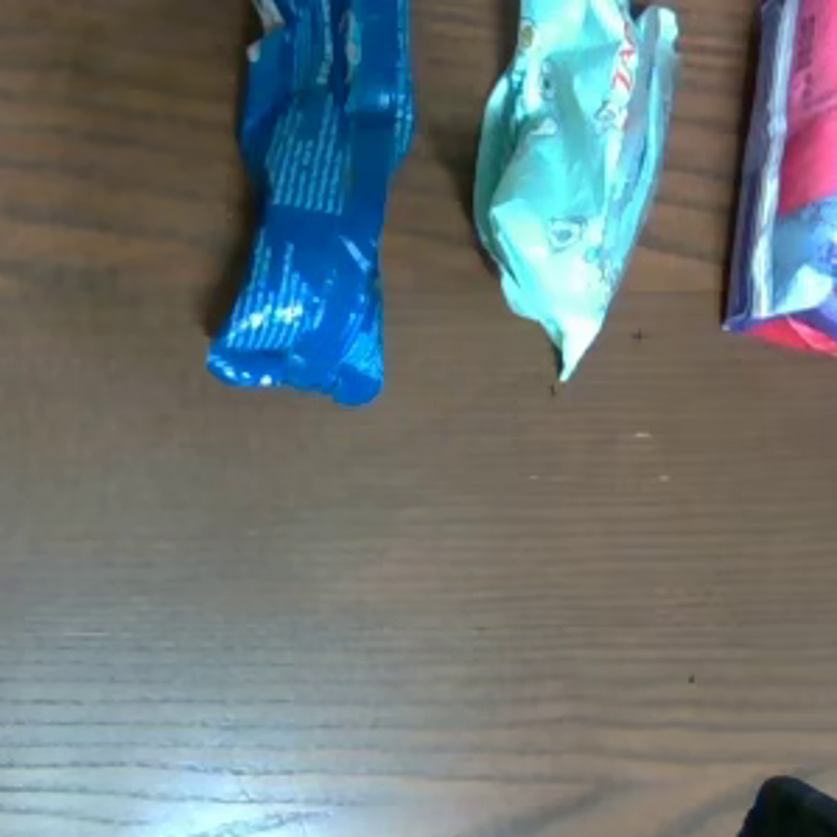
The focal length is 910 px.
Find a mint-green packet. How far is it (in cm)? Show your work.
Position in the image: (583, 93)
Endpoints: (480, 160), (651, 203)
Size in the image = sqrt((651 - 480)**2 + (203 - 160)**2) = 176 px
Physical size ~ 5.7 cm
Depth = focal length * physical size / size in the image = 910 * 5.7 / 176 = 29.5 cm
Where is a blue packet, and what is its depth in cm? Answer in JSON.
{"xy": [328, 85], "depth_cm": 27.6}
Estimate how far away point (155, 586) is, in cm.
30.2
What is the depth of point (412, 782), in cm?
31.9
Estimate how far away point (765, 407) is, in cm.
33.4
